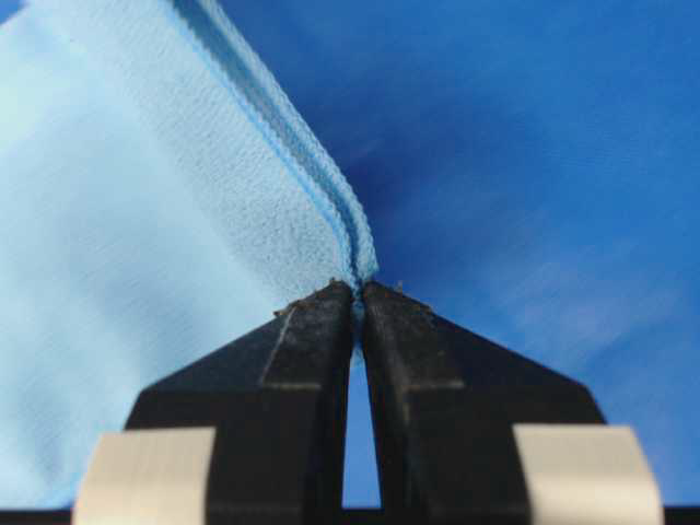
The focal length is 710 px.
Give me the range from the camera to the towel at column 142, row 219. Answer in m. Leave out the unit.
0.205
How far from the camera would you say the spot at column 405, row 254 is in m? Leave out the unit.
0.229
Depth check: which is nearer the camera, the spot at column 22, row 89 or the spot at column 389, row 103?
spot at column 22, row 89
